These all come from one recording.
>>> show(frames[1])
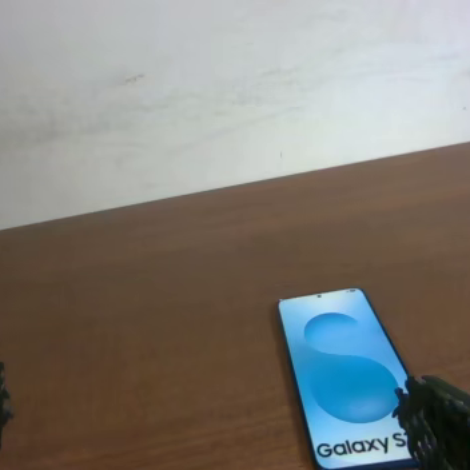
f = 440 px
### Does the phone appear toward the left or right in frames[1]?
Right

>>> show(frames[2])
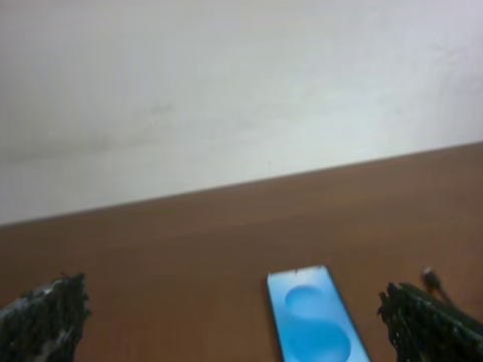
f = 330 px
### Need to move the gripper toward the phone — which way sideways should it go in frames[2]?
Right

